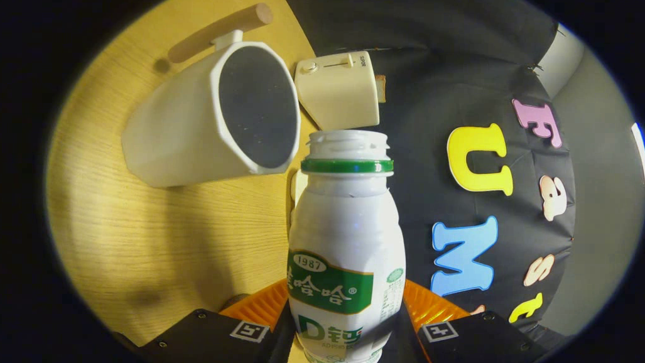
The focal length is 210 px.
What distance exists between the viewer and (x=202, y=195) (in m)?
0.196

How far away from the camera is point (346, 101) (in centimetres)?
38.6

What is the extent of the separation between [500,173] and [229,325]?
963 mm

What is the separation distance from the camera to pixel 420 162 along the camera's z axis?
700 mm

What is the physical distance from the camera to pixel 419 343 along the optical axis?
5.0 centimetres

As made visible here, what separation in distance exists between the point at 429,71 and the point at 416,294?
1088mm

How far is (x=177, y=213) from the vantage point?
0.514 ft

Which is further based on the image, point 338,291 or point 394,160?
point 394,160

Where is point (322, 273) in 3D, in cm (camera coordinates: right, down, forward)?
(-0.1, 4.0, 7.2)

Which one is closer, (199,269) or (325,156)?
(325,156)

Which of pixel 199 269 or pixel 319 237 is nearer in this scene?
pixel 319 237

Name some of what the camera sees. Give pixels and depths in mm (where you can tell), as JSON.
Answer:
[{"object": "cream box-shaped appliance", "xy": [338, 88], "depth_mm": 358}, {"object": "white cup", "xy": [211, 119]}, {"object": "white plastic bottle", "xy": [346, 245], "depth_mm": 71}, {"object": "wooden tabletop", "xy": [130, 238]}]

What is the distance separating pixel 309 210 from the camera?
0.080 metres

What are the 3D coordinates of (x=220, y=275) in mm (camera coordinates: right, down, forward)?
(-120, 116, 189)

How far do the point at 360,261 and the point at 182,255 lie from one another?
0.567 ft

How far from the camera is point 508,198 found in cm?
58.8

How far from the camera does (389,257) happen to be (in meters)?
0.074
